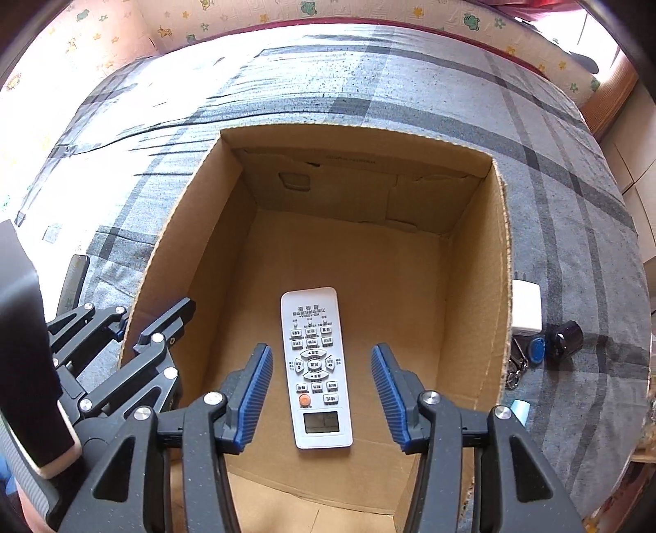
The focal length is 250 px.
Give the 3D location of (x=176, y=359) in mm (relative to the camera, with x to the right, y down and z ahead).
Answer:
(-117, 59, 169)

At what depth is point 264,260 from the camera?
247mm

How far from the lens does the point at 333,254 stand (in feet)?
0.79

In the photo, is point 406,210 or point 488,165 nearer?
point 488,165

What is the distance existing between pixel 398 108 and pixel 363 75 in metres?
0.13

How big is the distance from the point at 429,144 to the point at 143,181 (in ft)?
1.38

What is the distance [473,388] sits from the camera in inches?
4.80

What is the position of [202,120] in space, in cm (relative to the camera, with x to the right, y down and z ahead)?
(-22.6, -30.5, 35.8)

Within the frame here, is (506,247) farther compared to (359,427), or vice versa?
(359,427)

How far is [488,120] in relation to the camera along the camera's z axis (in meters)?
0.29

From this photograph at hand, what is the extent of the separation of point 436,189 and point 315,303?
13.6cm

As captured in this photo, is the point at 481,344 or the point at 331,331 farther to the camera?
the point at 331,331

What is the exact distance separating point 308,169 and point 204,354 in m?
0.19

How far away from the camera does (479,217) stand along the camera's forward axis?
157 millimetres

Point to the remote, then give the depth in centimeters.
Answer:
(315, 369), 18.8 centimeters

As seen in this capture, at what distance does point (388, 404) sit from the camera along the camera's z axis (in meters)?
0.08

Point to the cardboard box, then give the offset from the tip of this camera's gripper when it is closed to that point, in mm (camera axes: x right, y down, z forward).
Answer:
(192, 229), offset (-96, -77, 34)

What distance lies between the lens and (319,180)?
8.21 inches

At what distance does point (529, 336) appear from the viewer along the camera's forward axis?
194 mm
